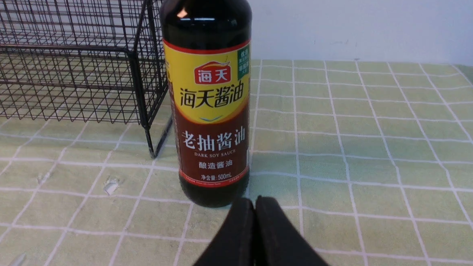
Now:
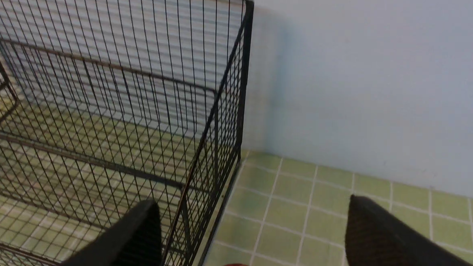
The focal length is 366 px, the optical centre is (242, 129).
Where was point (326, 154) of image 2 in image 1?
[267, 41]
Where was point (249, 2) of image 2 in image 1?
out of view
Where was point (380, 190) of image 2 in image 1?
[316, 66]
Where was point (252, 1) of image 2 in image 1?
out of view
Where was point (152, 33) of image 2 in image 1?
out of view
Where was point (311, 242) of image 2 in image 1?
[266, 97]
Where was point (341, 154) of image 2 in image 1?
[279, 38]
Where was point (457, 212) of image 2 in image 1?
[380, 70]
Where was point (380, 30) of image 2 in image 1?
out of view
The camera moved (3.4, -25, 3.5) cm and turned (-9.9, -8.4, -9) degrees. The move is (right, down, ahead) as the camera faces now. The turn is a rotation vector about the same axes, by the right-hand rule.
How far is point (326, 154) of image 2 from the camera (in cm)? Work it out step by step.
Match in image 1: (267, 41)
Lens distortion: small
With the camera's turn undone = (267, 41) rotated by (9.9, 8.4, 9) degrees = (345, -23)
Parallax in y = -23 - 154 = -177 px
Pixels from centre = -23 - 129 = -152 px
Depth = (focal length * move down - pixels from centre * move ahead) / parallax = (366 * (-25) - (-152) * 3.5) / (-177) = (-9150 - (-532)) / (-177) = -8618 / (-177) = 48.7 cm
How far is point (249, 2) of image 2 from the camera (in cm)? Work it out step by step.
Match in image 1: out of view, so can't triangulate
Depth by eye ~ 34.1 cm
